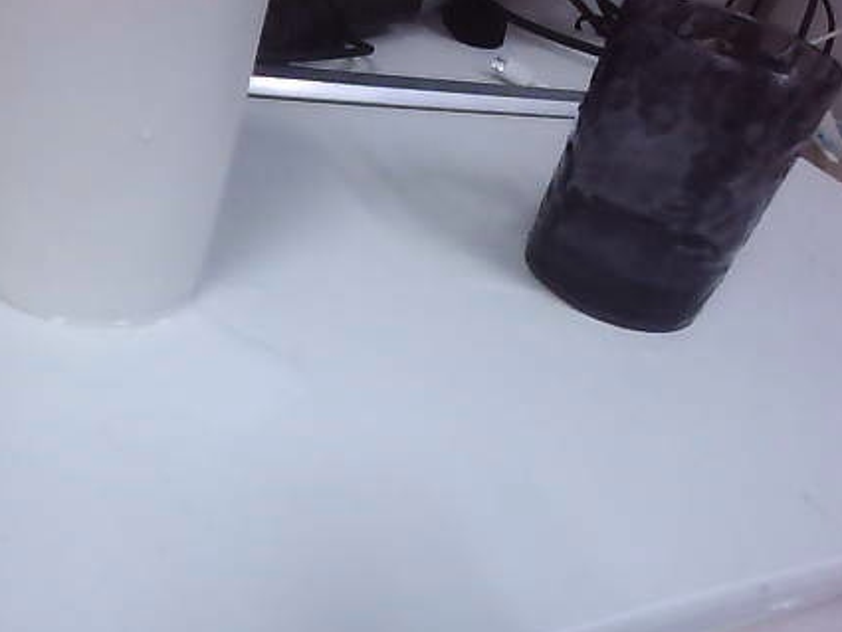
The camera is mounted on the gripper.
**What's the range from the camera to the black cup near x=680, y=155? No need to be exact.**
Around 29cm

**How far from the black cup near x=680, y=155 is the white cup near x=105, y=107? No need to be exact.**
Around 18cm

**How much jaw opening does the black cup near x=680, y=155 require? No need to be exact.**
Around 7cm

